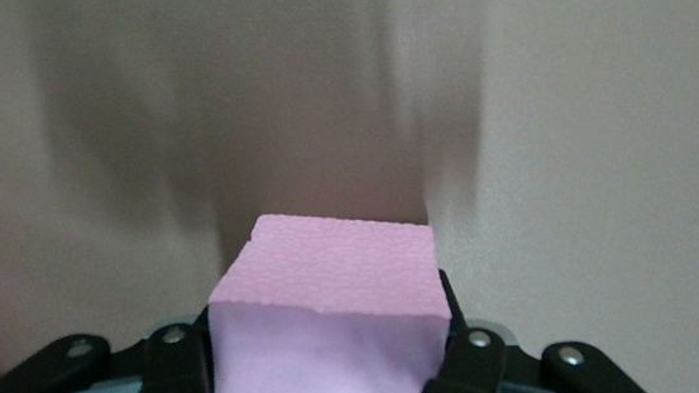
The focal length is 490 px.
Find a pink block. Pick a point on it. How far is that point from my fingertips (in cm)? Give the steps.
Where the fingertips would meet: pixel (339, 309), depth ≈ 16.4 cm
Pink block: pixel (331, 315), depth ≈ 11.3 cm
Ahead = object depth - fingertip depth = 11.3 - 16.4 = -5.1 cm
Right of the fingertips ≈ 0.1 cm
Down from the fingertips ≈ -1.8 cm
Distance = √(ahead² + right² + down²) = √((-5.1)² + 0.1² + (-1.8)²) = 5.4 cm
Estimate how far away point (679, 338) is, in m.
0.188
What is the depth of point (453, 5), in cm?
15.6
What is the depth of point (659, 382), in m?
0.192
